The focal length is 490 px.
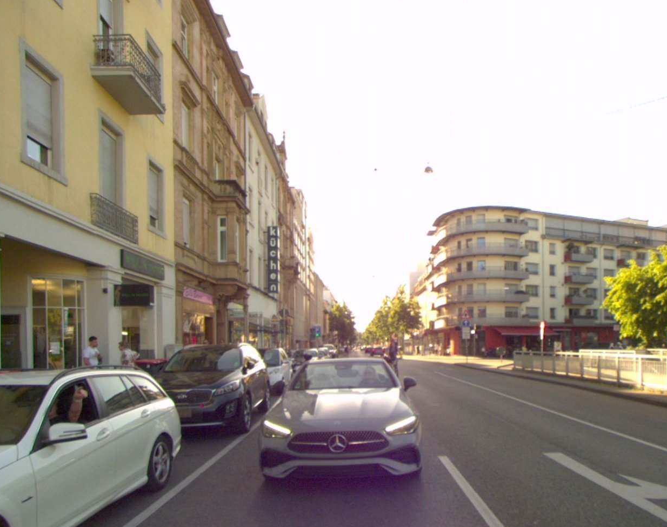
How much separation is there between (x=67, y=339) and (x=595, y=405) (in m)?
15.0

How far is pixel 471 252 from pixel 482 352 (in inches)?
472

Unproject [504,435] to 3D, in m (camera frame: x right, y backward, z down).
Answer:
(3.06, -8.20, 3.05)

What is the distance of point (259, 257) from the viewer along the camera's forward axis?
33.9 metres

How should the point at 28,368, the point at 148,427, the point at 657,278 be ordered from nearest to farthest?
the point at 148,427 < the point at 28,368 < the point at 657,278

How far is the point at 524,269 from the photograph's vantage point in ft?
200

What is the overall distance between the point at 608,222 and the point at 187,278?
213 ft

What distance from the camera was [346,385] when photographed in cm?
826

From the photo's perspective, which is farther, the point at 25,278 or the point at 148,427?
the point at 25,278

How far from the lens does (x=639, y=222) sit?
7539 centimetres

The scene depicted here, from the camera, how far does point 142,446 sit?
4991mm

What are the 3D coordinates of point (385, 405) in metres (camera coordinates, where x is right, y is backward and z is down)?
(0.66, -5.88, 1.77)

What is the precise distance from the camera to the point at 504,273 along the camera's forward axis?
58.2 metres

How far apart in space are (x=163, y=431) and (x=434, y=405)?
8570mm

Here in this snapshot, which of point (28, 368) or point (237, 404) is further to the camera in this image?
point (28, 368)

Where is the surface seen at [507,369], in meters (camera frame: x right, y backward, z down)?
(10.83, -29.09, 6.54)

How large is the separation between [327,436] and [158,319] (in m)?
13.5

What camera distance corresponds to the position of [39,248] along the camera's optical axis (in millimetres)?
11008

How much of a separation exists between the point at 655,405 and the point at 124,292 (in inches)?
568

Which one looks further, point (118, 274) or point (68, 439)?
point (118, 274)

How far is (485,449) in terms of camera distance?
23.3 ft

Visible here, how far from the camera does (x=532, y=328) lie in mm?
59033

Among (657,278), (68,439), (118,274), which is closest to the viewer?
(68,439)
